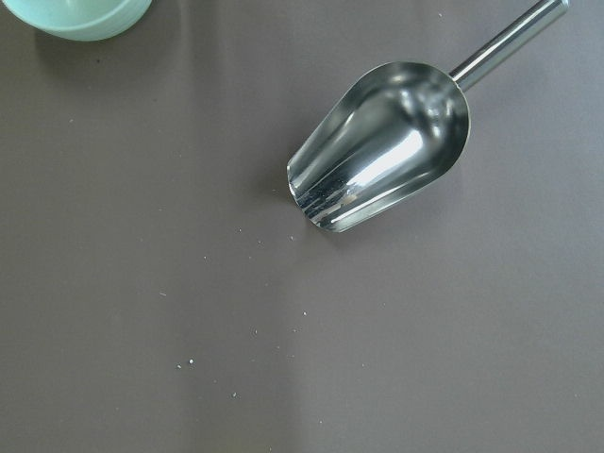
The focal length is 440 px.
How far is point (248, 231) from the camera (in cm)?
36.7
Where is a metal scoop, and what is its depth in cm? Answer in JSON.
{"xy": [382, 146], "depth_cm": 33.7}
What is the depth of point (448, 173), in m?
0.36
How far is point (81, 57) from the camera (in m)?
0.39
